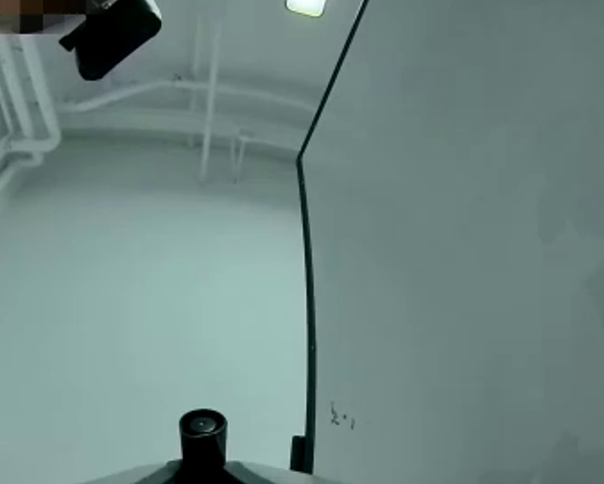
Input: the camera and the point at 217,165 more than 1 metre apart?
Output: yes
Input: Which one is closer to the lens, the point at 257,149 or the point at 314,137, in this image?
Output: point at 314,137
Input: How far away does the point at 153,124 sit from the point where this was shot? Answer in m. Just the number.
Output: 2.18
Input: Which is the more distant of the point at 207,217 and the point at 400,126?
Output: point at 207,217
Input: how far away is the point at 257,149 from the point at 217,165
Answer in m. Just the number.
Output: 0.45
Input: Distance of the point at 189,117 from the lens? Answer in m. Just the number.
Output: 2.20
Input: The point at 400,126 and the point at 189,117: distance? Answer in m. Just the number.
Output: 2.32
